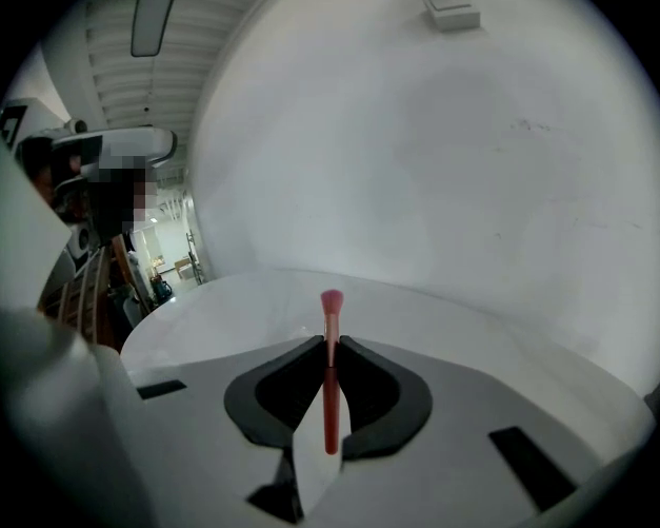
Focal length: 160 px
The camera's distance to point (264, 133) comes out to 46.3 cm.
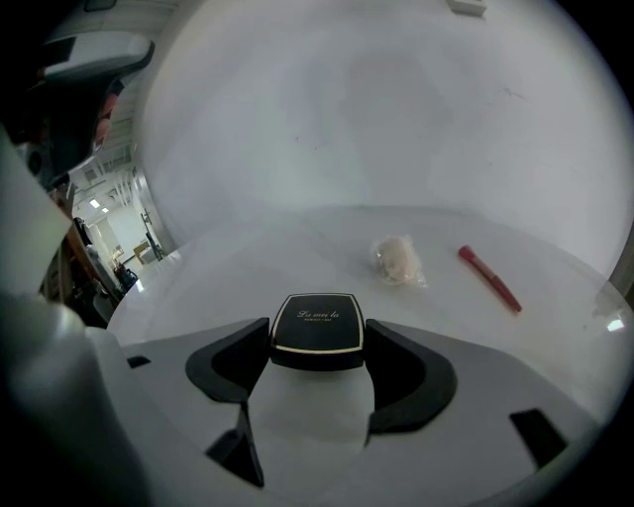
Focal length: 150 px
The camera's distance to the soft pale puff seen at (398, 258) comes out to 16.6 cm.
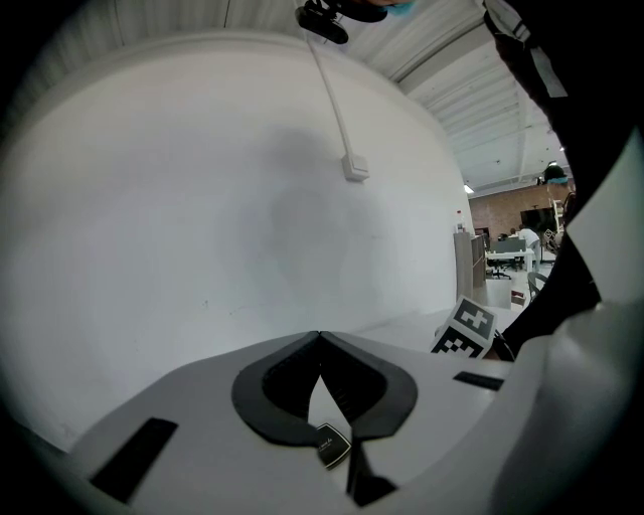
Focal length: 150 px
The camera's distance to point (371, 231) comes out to 55.0 cm.
